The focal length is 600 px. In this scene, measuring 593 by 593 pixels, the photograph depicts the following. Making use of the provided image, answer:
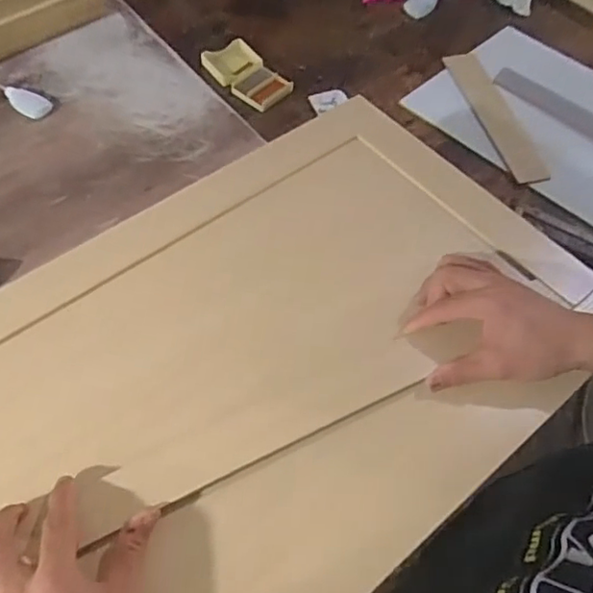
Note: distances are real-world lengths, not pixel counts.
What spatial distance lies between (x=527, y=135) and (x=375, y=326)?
500 millimetres

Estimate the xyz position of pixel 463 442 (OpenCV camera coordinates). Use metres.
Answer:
(0.132, 0.115, 0.477)

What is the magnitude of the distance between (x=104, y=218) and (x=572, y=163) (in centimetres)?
64.5

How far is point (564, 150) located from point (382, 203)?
0.378 m

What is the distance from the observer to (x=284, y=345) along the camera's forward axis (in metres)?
0.523

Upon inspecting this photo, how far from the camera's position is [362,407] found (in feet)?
1.581

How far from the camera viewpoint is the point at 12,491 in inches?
17.60

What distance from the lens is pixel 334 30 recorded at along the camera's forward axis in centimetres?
105.2

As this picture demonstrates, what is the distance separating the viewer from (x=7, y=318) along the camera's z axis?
0.519 meters

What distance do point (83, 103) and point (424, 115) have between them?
0.522 m

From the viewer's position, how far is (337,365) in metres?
0.506

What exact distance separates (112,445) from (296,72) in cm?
81.9

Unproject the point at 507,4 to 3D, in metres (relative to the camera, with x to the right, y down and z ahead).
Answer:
(0.372, -0.515, 1.043)

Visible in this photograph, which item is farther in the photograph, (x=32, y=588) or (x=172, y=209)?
(x=172, y=209)

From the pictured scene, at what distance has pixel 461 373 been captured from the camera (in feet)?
1.612

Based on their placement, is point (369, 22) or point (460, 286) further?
point (369, 22)

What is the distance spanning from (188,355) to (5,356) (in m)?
0.153

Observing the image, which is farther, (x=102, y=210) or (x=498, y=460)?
(x=102, y=210)

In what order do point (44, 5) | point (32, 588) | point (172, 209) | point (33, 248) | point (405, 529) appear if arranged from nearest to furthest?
point (32, 588) → point (405, 529) → point (172, 209) → point (33, 248) → point (44, 5)

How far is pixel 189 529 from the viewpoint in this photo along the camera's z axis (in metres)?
0.421

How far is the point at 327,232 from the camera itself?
60.0cm

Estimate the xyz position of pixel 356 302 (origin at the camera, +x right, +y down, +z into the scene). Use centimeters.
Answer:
(5.5, 0.5, 55.7)

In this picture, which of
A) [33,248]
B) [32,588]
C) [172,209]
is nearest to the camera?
[32,588]
